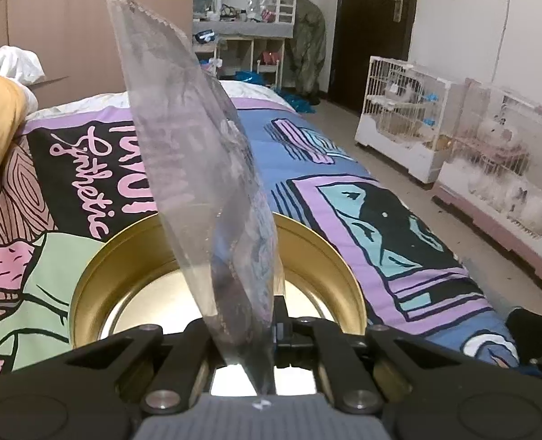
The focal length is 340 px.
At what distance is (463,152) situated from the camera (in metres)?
1.455

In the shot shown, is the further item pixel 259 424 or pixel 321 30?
pixel 321 30

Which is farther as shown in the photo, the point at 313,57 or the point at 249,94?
the point at 313,57

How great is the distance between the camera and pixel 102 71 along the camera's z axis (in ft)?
5.760

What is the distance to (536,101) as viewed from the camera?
1284 millimetres

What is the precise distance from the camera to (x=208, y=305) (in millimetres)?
84

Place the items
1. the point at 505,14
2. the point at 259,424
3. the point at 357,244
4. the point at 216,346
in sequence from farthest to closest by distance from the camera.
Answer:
the point at 505,14
the point at 357,244
the point at 216,346
the point at 259,424

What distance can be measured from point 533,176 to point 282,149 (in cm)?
122.3

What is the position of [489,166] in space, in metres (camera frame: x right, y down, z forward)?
(1.011, -0.249, 1.314)

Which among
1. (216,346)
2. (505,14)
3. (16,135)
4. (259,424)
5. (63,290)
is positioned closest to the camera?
(259,424)

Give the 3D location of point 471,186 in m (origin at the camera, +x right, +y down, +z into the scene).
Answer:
(0.958, -0.162, 1.405)

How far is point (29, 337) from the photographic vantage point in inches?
11.14

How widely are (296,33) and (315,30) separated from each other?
0.652 ft

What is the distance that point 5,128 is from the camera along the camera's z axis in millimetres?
474

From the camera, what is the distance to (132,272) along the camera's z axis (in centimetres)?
33.4

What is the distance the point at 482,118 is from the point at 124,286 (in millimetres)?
1638

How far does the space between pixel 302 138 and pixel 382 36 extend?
208.8 cm

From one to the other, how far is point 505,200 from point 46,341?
5.300ft

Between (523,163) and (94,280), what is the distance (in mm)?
1586

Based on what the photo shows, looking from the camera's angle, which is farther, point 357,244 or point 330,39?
point 330,39

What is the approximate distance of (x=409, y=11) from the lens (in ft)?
6.229

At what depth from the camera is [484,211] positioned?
4.349 feet

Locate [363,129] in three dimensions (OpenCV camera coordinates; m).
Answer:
(0.585, -0.574, 2.041)
